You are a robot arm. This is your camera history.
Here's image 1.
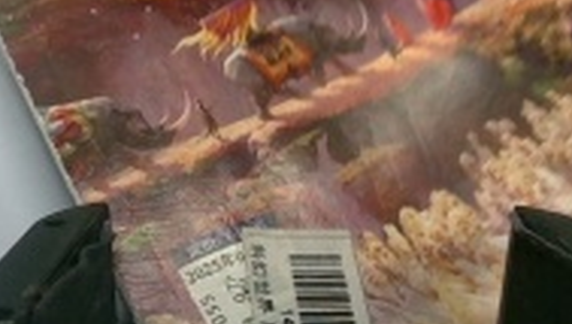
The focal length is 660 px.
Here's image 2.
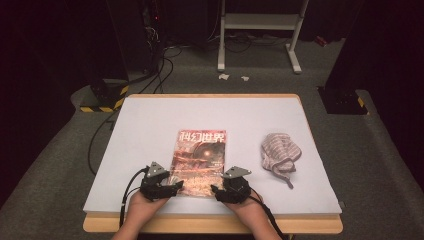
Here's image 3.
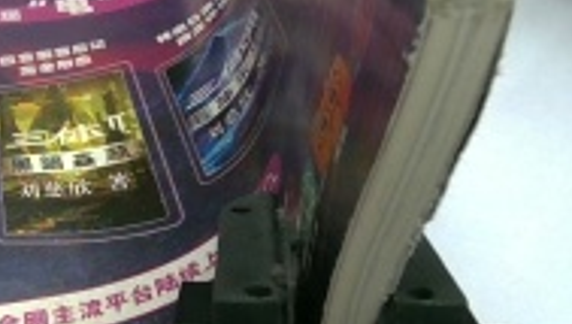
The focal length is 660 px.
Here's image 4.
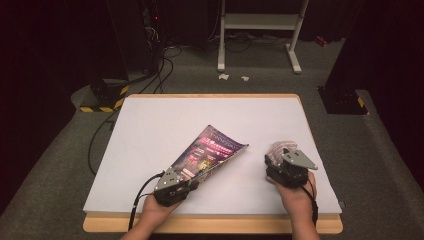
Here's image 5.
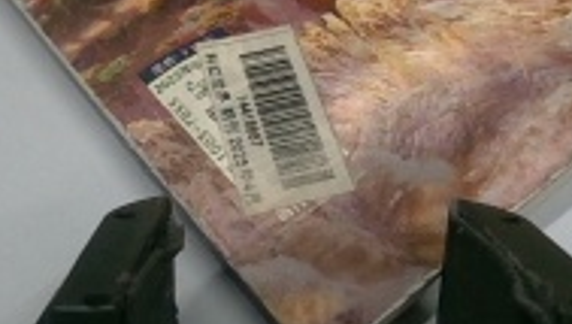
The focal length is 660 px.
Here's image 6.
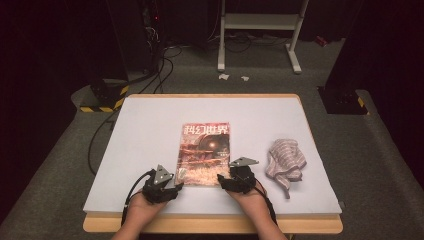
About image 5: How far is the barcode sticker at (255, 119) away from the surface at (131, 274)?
~54 millimeters
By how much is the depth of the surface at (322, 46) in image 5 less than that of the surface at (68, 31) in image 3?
65 millimeters
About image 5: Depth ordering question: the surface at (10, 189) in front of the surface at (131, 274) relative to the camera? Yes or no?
No
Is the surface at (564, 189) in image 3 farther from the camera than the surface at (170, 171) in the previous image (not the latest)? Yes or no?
Yes
